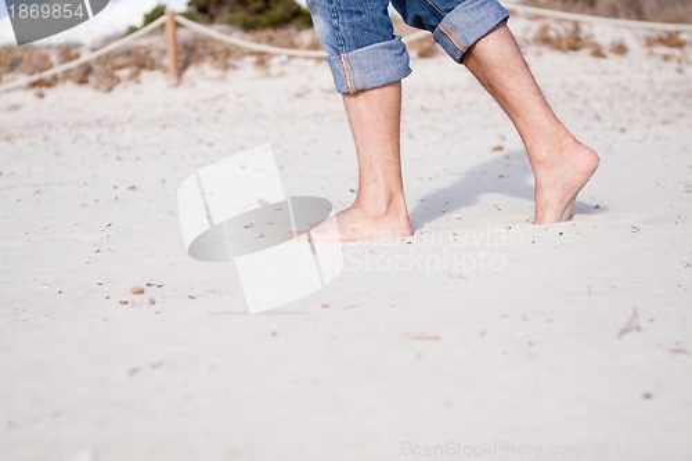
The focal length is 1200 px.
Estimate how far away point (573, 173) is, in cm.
270.2
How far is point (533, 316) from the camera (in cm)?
209.7
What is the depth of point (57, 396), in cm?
191.9
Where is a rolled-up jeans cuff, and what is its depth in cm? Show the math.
Pixel: (370, 67)
Edges: (334, 76), (407, 56)
Span in the image = √((407 - 334)² + (76 - 56)²) = 76 px
Physical span ≈ 17.0 cm
Depth = focal length × physical span / span in the image = 1200 × 17.0 / 76 = 268.4 cm
